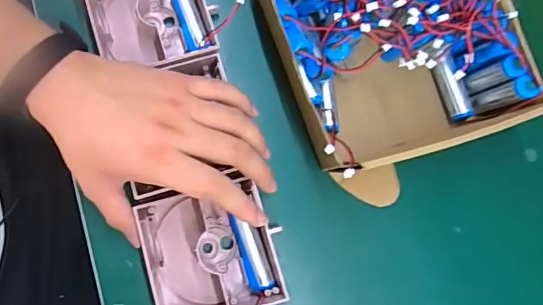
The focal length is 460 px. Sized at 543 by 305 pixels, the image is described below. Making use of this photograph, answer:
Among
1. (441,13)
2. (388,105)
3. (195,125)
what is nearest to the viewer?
(195,125)

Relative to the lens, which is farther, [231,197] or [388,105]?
[388,105]

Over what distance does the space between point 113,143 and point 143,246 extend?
0.099 meters

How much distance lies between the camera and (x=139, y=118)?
1.057 ft

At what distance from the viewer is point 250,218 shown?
0.356 metres

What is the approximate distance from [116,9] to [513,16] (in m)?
0.343

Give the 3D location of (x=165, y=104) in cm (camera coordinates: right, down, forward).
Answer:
(-8.0, -3.6, 33.5)

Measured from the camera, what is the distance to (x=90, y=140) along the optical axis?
1.032 ft

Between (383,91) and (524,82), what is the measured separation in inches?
4.22

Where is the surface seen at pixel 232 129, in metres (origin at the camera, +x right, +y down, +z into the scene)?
(-0.032, -0.018, 0.357)

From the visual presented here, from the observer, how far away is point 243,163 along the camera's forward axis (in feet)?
1.152

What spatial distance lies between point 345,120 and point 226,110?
0.138 metres

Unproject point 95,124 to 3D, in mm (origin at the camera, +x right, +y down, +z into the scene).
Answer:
(-125, -19, 312)

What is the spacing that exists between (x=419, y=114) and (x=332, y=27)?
131mm

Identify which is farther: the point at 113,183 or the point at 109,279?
the point at 109,279

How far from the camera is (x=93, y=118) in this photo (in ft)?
1.018

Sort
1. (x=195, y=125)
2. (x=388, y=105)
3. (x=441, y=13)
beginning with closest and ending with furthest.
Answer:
(x=195, y=125)
(x=441, y=13)
(x=388, y=105)

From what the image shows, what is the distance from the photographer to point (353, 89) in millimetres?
448

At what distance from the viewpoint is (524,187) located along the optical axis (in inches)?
18.37

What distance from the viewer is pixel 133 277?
0.399 m

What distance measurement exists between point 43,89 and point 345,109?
27.0 cm

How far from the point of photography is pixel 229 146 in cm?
34.3
